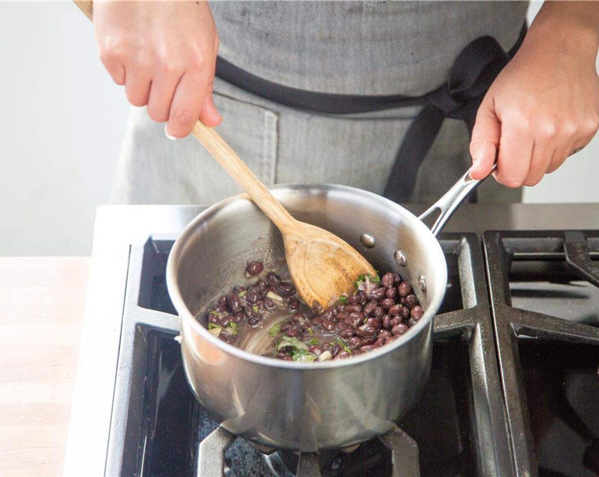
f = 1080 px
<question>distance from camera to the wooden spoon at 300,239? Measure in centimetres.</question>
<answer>About 74.6 centimetres</answer>
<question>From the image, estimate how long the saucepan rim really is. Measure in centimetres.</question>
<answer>About 17.0 centimetres</answer>
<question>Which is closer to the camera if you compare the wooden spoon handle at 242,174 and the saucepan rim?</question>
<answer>The saucepan rim</answer>
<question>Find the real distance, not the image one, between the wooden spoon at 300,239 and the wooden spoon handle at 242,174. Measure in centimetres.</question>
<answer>About 6.3 centimetres</answer>
